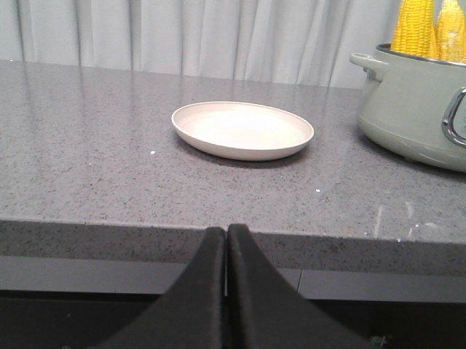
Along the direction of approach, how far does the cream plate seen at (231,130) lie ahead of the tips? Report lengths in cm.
Still 40.8 cm.
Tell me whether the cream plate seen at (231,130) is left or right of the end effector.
From what I can see, right.
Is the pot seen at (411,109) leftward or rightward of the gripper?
Right, I think.
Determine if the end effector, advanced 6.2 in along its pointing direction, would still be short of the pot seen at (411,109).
yes
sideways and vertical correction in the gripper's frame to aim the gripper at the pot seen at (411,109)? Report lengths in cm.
To center the pot seen at (411,109) on the tool axis, the gripper moves 23.8 cm to the right and 3.5 cm down.
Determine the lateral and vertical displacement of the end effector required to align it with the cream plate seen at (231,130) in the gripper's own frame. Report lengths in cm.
Shift 1.8 cm to the right and 8.3 cm down.
